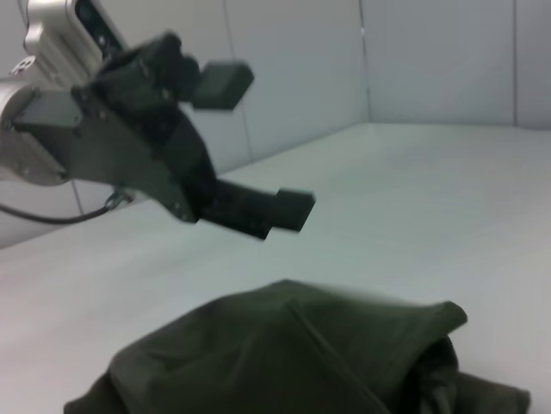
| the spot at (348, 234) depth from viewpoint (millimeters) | 678 |
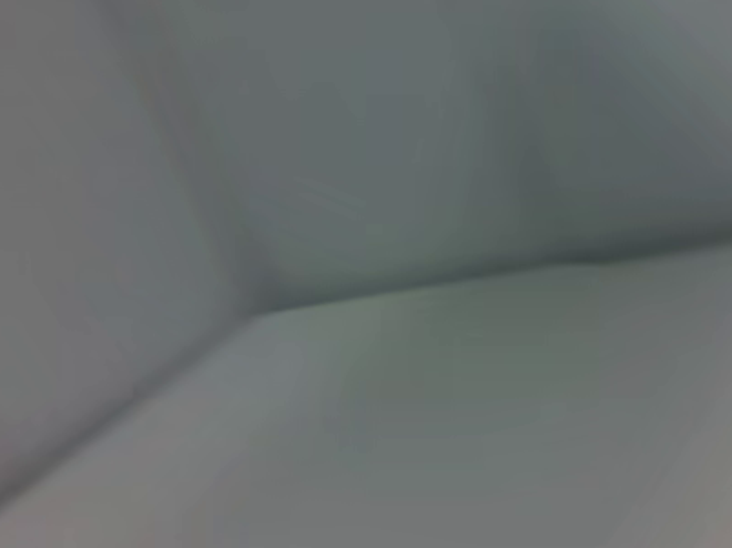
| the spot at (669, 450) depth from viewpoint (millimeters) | 656 |
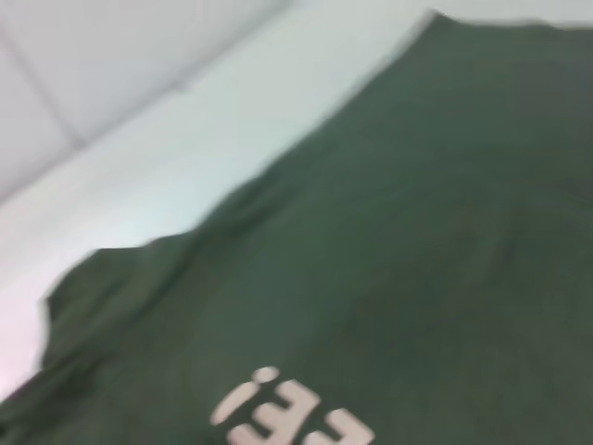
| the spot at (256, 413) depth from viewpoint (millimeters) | 362 |
